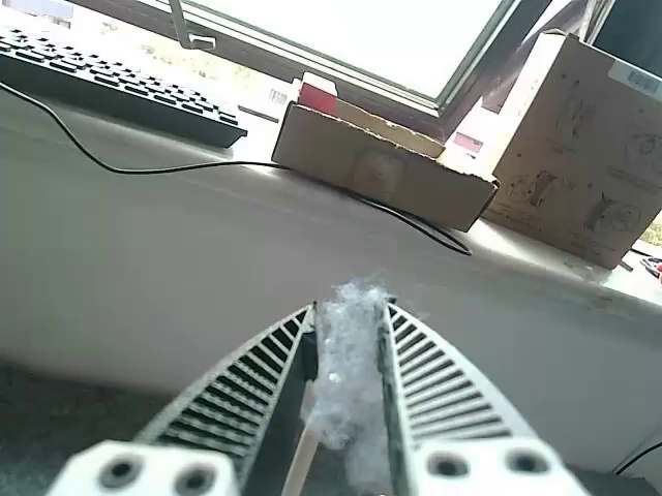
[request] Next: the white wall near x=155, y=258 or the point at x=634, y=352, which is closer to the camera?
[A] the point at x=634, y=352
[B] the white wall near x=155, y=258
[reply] [B]
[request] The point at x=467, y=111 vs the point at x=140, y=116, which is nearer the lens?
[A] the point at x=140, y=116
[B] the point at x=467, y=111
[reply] [A]
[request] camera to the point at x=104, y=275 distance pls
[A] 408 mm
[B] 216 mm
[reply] [A]
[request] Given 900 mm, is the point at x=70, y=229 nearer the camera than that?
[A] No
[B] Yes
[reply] [B]
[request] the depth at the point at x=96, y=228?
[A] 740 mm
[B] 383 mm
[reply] [B]
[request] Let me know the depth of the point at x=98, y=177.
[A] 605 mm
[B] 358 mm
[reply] [B]
